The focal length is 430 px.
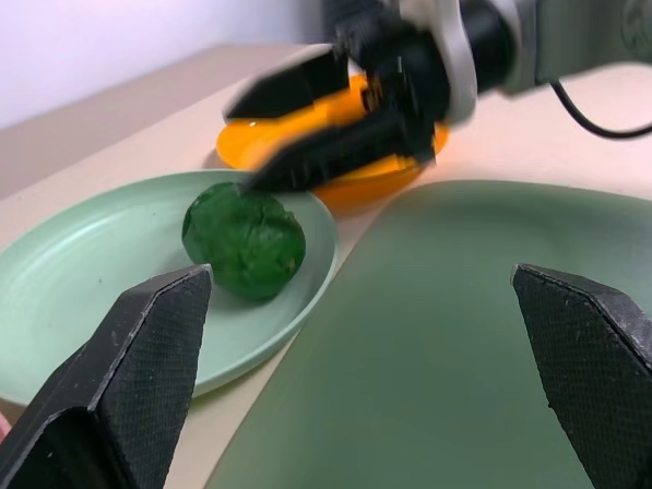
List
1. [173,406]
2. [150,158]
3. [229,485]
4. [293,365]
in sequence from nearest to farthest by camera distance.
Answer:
[173,406], [229,485], [293,365], [150,158]

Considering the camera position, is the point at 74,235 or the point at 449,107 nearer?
the point at 449,107

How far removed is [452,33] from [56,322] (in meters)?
0.244

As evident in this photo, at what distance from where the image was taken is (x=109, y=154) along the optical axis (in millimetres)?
439

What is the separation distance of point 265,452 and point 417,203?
200mm

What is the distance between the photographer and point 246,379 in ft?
0.634

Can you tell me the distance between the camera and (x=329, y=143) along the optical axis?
0.187m

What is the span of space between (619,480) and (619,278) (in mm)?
193

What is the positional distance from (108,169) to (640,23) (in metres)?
0.414

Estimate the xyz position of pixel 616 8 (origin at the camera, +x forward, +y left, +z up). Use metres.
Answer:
(0.199, -0.137, 0.111)

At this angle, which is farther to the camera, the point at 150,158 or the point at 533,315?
the point at 150,158

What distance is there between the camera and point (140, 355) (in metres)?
0.067

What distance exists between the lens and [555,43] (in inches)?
8.23

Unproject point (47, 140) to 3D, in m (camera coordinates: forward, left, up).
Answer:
(0.487, 0.321, 0.121)

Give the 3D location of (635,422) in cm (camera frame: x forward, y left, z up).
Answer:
(6.3, -4.6, -2.7)

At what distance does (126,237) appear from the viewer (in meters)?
0.290

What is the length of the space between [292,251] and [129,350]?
0.529 feet

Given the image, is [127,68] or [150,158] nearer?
[150,158]

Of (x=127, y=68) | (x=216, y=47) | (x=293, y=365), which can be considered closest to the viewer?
(x=293, y=365)

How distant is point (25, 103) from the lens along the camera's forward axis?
546mm

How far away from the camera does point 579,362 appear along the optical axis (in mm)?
76

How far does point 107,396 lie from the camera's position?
5.8cm

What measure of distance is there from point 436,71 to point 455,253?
0.109 metres
